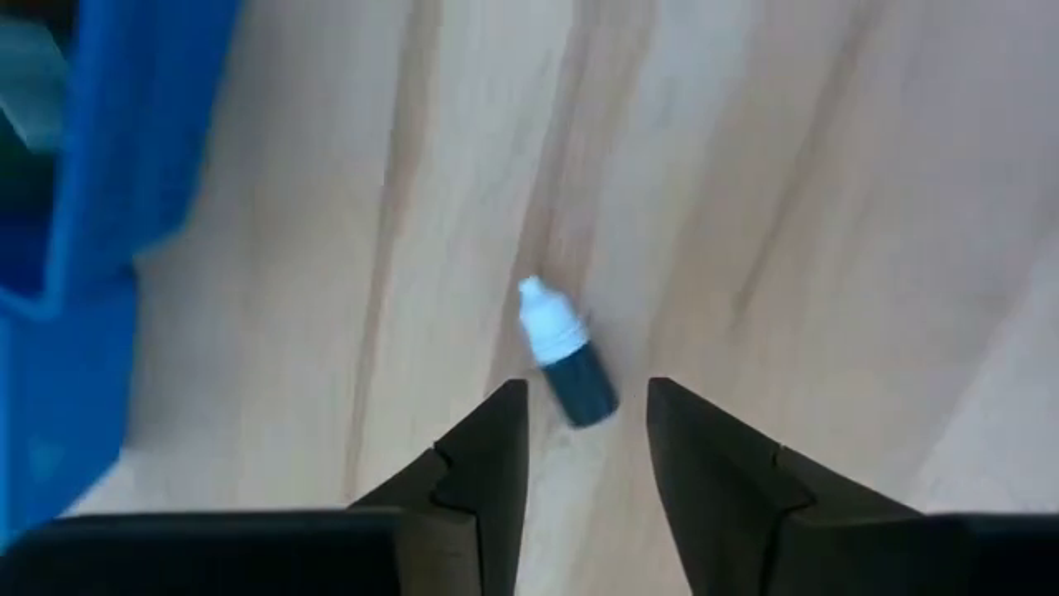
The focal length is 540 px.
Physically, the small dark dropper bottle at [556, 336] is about 5.2 centimeters in length.
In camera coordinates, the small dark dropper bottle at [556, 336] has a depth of 16.3 centimeters.
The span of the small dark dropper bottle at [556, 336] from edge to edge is 1.7 centimeters.
